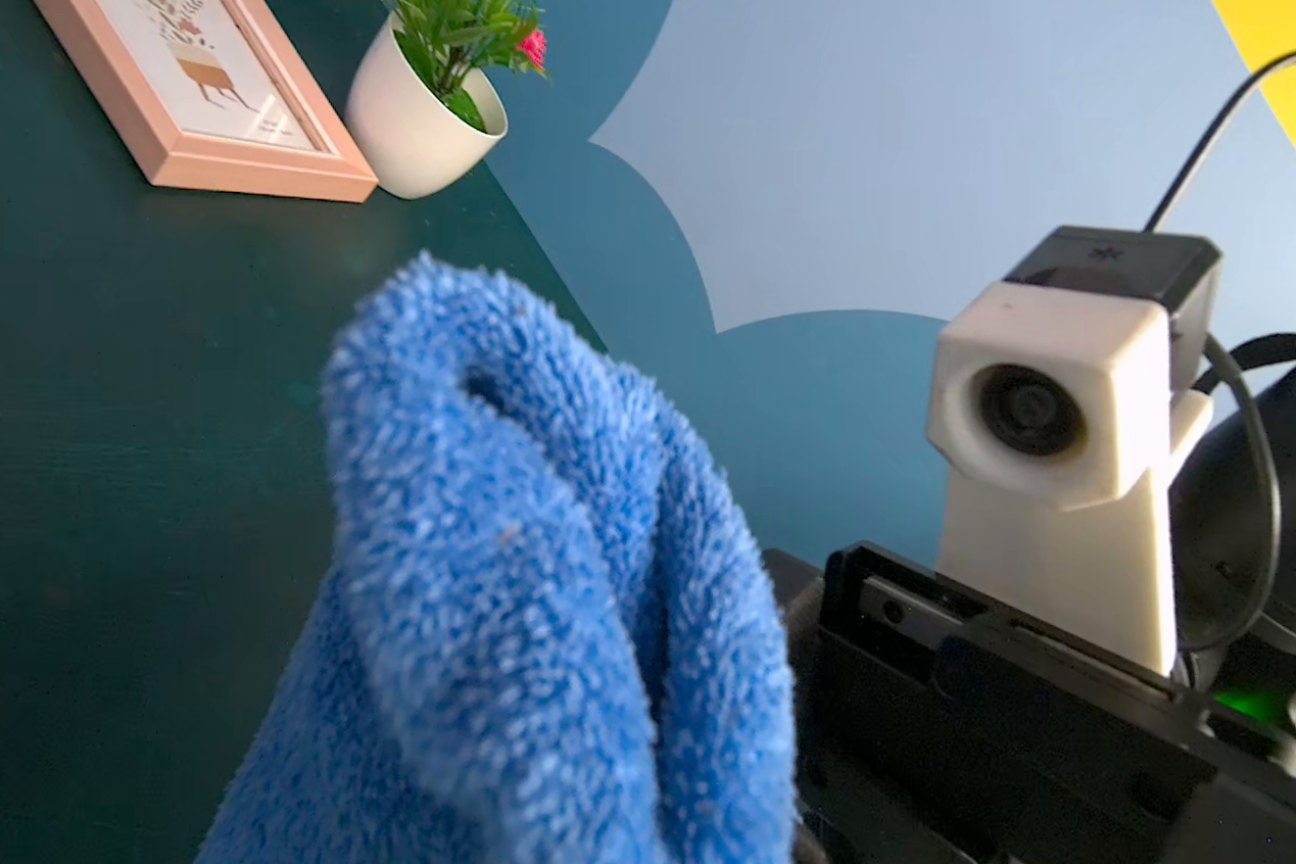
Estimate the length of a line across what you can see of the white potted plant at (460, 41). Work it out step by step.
Actual span ≈ 9.7 cm
Endpoints: (380, 31), (544, 53)
Span in the image = sqrt((544 - 380)^2 + (53 - 31)^2) = 165 px
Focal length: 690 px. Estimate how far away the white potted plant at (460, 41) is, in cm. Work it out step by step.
Distance = focal length * actual span / span in the image = 690 * 9.7 / 165 = 40.6 cm
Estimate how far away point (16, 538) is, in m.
0.22
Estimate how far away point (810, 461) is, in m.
0.60
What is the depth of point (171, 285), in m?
0.30
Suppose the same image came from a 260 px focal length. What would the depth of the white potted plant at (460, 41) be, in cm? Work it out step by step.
Distance = focal length * actual span / span in the image = 260 * 9.7 / 165 = 15.3 cm
